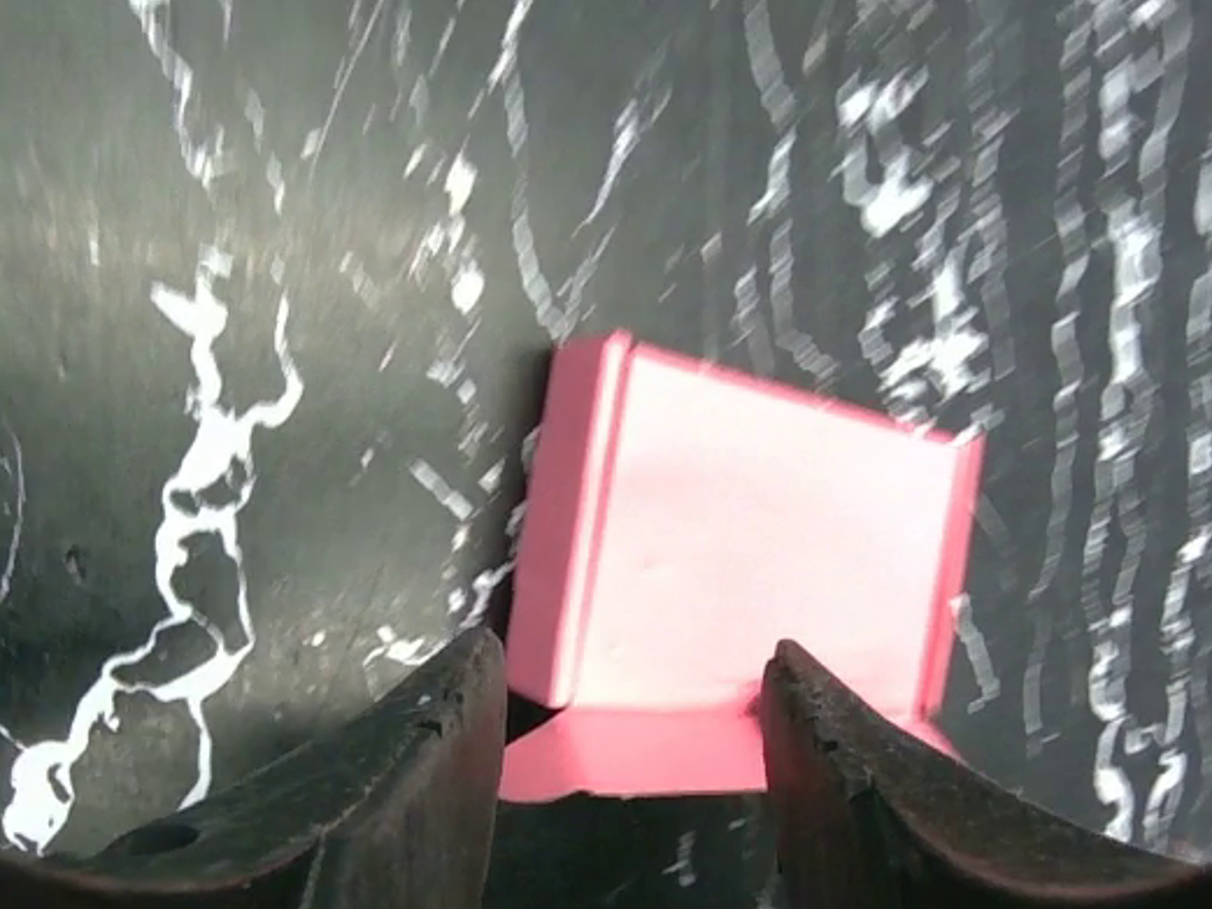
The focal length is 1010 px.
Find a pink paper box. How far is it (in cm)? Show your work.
Location: (747, 517)
Endpoints: (711, 792), (766, 382)
Apparent size = √((766 − 711)² + (792 − 382)²) = 414 px
True size ≈ 9.6 cm
Depth = focal length × true size ÷ apparent size = 1010 × 9.6 ÷ 414 = 23.4 cm
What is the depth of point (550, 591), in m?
0.222
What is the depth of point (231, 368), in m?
0.196
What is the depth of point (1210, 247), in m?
0.395
